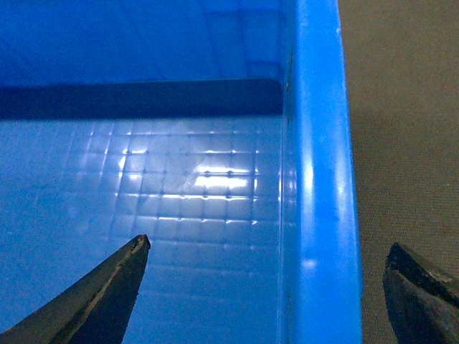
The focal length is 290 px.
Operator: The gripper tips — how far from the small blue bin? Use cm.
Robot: 20.4 cm
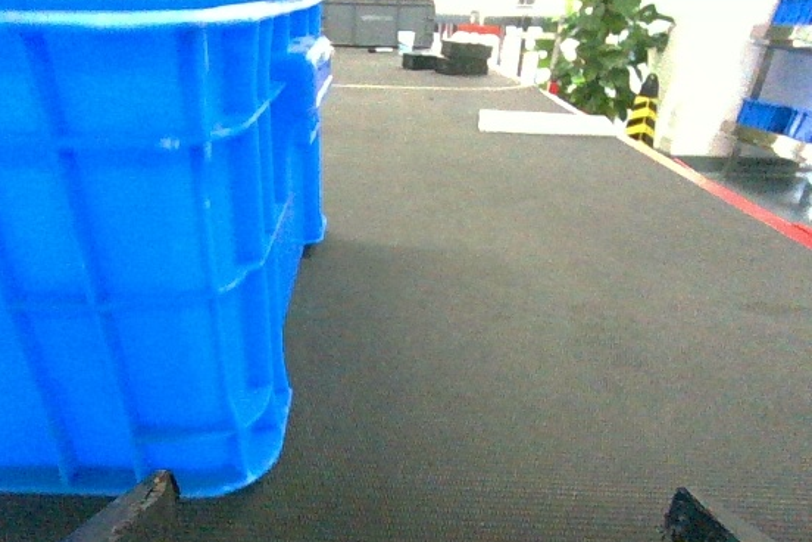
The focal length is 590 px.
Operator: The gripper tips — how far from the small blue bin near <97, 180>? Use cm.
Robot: 12.6 cm
